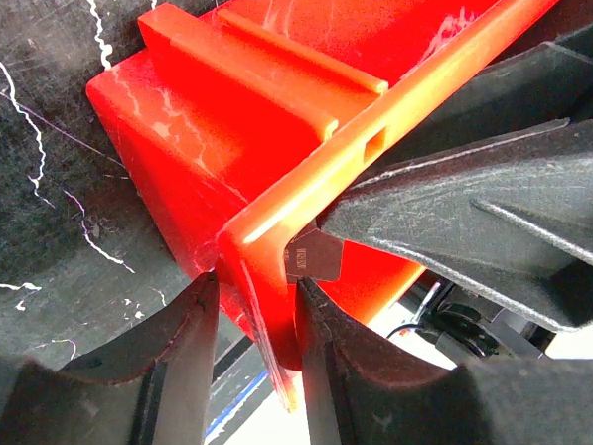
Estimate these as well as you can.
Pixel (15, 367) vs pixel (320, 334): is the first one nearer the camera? yep
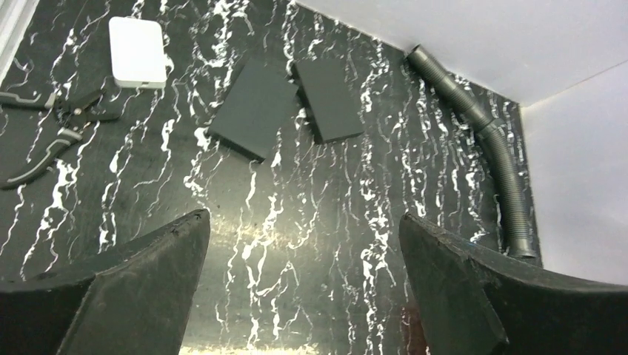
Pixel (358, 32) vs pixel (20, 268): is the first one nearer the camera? nope
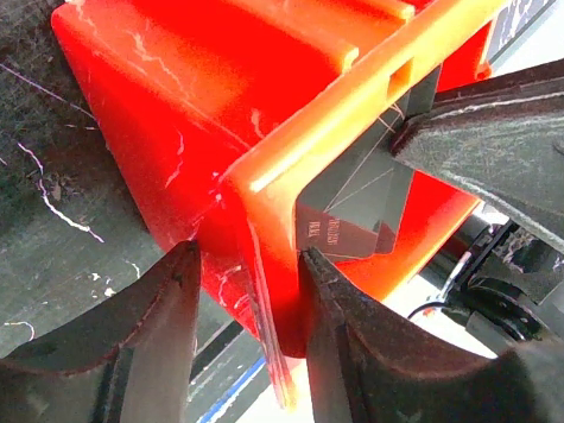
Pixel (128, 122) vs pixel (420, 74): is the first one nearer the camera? nope
